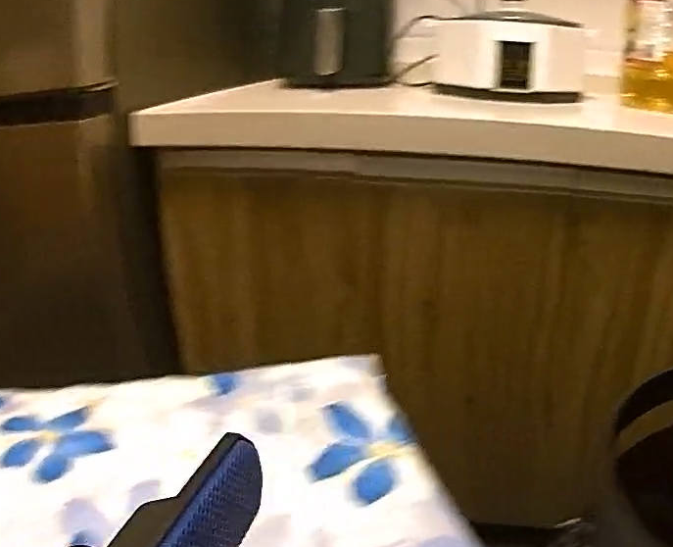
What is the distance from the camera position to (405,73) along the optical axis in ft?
3.832

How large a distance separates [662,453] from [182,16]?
0.927 m

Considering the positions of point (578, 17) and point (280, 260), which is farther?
point (578, 17)

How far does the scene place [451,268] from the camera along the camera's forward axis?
2.612 ft

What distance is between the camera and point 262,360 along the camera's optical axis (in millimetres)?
947

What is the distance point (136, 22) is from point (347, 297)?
519 mm

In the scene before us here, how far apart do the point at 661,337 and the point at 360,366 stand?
0.498m

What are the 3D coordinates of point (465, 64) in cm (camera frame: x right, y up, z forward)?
(19.9, 34.4, 91.9)

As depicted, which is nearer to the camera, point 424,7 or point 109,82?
point 109,82

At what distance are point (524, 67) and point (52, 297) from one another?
0.829 meters

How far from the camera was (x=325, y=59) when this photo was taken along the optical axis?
3.282 ft

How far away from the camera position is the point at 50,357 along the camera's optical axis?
922 mm

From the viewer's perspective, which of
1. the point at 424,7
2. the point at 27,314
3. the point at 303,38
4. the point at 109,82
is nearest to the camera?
the point at 109,82

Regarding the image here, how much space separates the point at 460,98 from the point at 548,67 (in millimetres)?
153

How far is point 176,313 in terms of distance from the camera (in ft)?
3.178

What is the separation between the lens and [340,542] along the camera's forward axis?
12.36 inches

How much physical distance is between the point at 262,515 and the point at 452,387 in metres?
0.571

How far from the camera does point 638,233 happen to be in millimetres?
702

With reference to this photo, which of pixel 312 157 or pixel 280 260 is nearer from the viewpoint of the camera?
pixel 312 157

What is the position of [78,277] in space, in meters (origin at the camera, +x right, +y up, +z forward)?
(-0.392, -0.006, 0.837)

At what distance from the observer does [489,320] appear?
31.75 inches

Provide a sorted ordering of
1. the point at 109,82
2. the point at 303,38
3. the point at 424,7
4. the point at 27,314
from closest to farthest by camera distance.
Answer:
the point at 109,82
the point at 27,314
the point at 303,38
the point at 424,7

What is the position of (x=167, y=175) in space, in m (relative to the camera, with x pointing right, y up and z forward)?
(-0.263, 0.143, 0.876)
